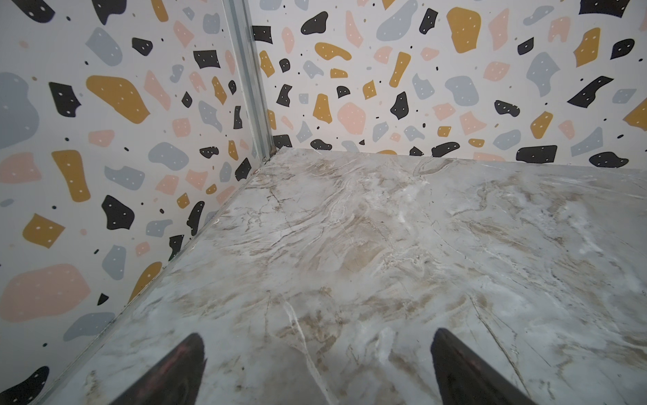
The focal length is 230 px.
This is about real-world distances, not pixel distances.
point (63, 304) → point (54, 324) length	1.8 cm
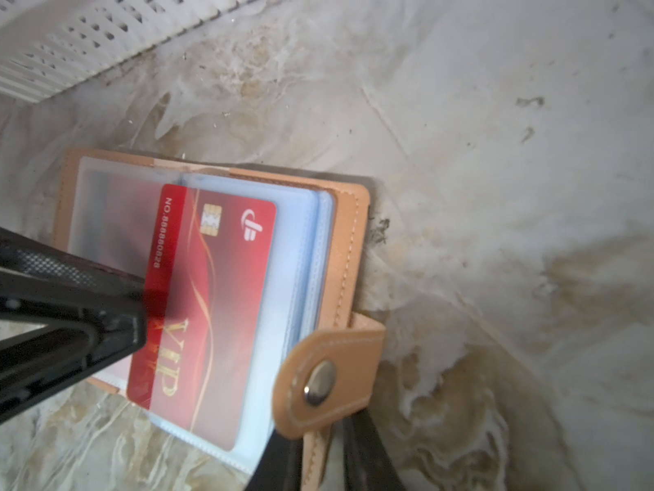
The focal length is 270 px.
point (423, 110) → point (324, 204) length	4.5 cm
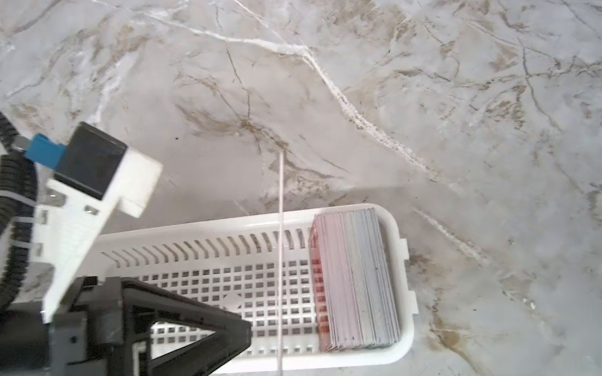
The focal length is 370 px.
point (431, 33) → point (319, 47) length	11.1 cm
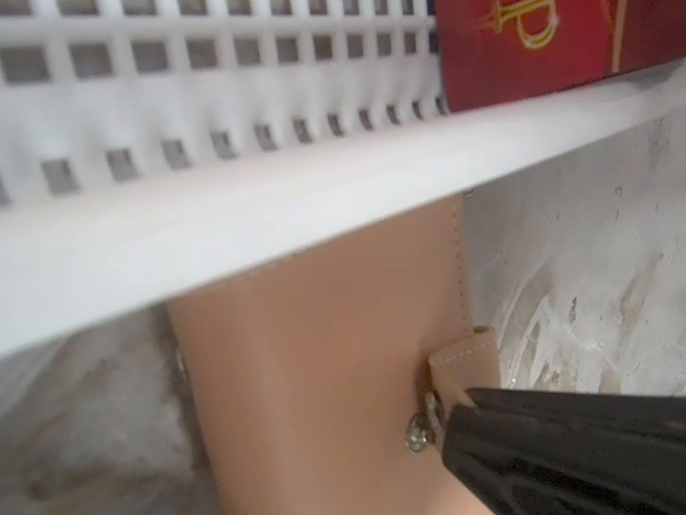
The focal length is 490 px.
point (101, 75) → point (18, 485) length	5.9 cm
